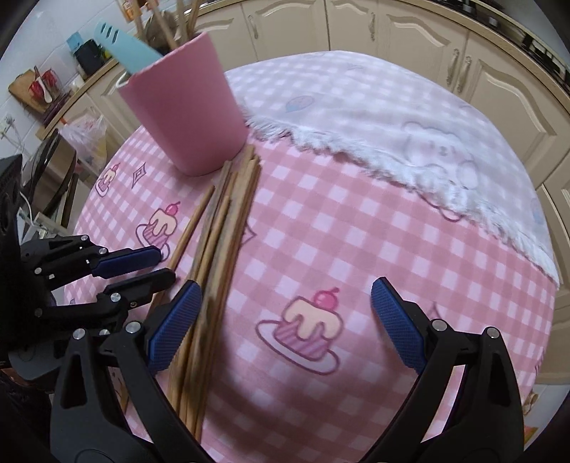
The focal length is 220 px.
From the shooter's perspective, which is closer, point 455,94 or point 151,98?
point 151,98

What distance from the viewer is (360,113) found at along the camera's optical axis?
0.599ft

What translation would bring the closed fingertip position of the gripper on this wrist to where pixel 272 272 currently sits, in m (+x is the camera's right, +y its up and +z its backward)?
(-0.010, 0.003, -0.008)

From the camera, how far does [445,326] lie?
0.204 ft

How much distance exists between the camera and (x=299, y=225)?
148mm

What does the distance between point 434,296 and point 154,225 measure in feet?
0.738

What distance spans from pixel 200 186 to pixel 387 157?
0.512ft

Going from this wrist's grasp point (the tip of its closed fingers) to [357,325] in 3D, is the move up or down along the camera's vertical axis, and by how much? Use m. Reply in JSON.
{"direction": "down", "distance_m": 0.026}

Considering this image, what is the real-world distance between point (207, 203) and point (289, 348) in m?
0.124

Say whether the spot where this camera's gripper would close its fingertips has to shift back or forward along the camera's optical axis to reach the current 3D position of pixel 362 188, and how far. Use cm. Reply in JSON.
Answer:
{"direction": "forward", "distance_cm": 2.3}

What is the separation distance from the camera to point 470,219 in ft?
0.407

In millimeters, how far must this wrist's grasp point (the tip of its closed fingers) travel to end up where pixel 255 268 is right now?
25

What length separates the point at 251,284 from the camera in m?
0.136

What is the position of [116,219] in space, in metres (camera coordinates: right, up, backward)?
(-0.184, -0.001, -0.186)

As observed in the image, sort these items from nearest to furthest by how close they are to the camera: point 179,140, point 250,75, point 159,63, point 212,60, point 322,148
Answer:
point 159,63, point 212,60, point 179,140, point 322,148, point 250,75

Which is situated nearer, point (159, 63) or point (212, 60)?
point (159, 63)

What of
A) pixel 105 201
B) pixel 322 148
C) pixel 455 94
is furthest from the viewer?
pixel 455 94

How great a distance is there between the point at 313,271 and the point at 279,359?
0.195 ft

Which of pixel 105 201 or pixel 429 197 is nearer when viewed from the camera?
pixel 429 197

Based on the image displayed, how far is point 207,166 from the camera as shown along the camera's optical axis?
0.582ft

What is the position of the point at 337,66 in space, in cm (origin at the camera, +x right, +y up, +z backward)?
(6.5, 19.8, -23.0)

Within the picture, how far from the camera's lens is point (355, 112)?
18.4cm

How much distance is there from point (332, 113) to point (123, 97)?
0.179 metres

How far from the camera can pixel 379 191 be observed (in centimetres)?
14.9

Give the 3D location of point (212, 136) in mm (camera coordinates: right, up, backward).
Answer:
(-58, 64, -157)

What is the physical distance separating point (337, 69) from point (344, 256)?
0.234 meters

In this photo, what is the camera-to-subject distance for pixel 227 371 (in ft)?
0.369
